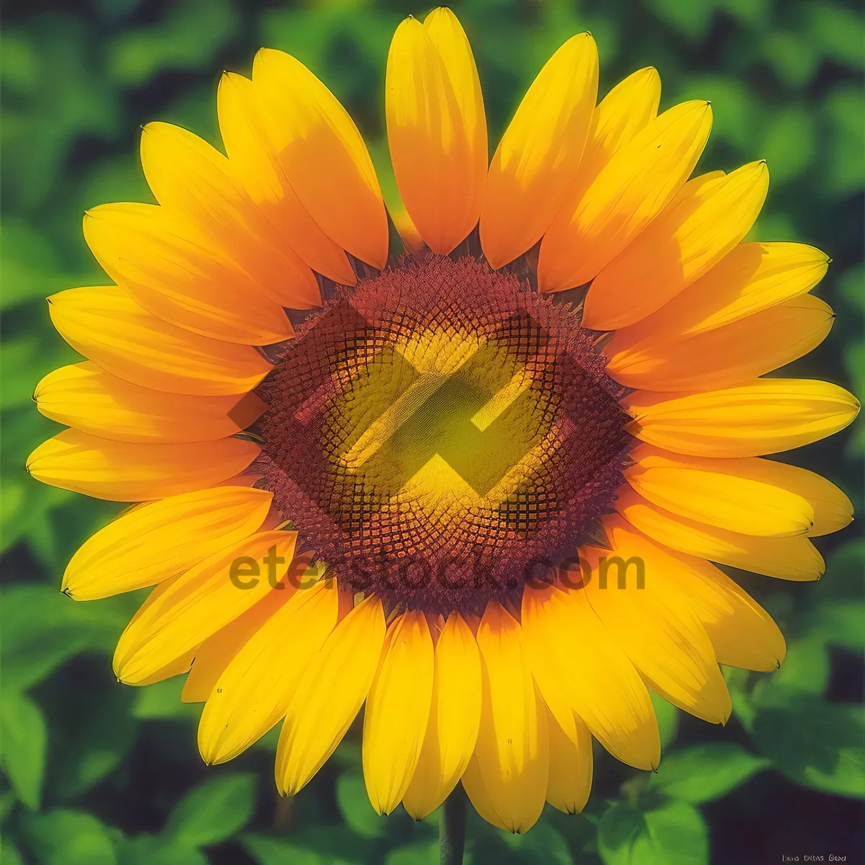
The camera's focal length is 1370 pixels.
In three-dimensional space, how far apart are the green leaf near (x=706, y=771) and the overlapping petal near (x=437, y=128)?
distance from the green leaf near (x=706, y=771) to the overlapping petal near (x=437, y=128) is roughly 0.143m
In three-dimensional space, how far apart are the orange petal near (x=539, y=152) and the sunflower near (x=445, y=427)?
distance from the orange petal near (x=539, y=152) to the sunflower near (x=445, y=427) is roughly 0.060m
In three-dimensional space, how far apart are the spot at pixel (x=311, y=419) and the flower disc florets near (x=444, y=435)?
distance from the spot at pixel (x=311, y=419) to the flower disc florets near (x=444, y=435) is roughly 0.028m
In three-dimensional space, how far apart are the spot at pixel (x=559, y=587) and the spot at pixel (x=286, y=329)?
distance from the spot at pixel (x=559, y=587) to the spot at pixel (x=286, y=329) is roughly 0.077m
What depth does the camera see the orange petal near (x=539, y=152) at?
The orange petal near (x=539, y=152) has a depth from the camera of 0.261m.
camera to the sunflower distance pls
The sunflower is at a depth of 0.284m.
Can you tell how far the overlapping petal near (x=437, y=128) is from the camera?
The overlapping petal near (x=437, y=128) has a depth from the camera of 0.263m.
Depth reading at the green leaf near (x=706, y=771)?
Looking through the camera, the green leaf near (x=706, y=771) is about 0.287m away.
